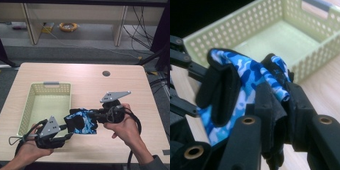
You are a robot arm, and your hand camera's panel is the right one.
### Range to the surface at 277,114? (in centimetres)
7.6cm.

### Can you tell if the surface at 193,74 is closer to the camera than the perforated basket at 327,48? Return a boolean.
True

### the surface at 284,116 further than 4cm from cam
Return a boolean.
True

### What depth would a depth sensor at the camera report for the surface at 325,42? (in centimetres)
25.9cm.

